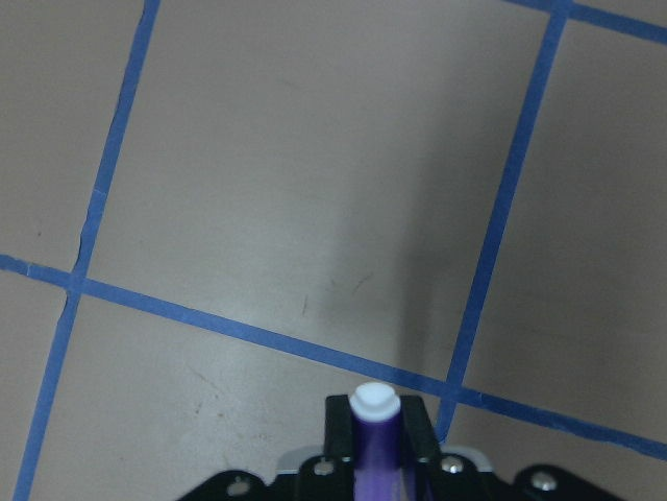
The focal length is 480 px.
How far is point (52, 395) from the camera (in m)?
0.304
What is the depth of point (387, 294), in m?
0.296
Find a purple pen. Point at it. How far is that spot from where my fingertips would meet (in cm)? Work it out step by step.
Where the fingertips would meet: at (373, 426), depth: about 16.0 cm
Purple pen: at (373, 402), depth: about 14.7 cm
Ahead = object depth - fingertip depth = 14.7 - 16.0 = -1.3 cm
Right of the fingertips: about -0.1 cm
Down from the fingertips: about -1.2 cm
Distance = sqrt(ahead^2 + right^2 + down^2) = sqrt((-1.3)^2 + (-0.1)^2 + (-1.2)^2) = 1.8 cm
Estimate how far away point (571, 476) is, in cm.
10.6
